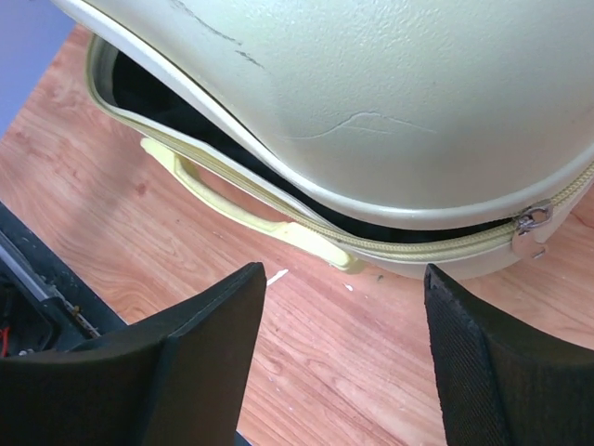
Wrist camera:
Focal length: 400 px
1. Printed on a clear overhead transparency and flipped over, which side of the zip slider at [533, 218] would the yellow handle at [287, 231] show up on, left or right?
right
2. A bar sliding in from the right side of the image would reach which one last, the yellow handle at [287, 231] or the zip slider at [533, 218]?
the yellow handle
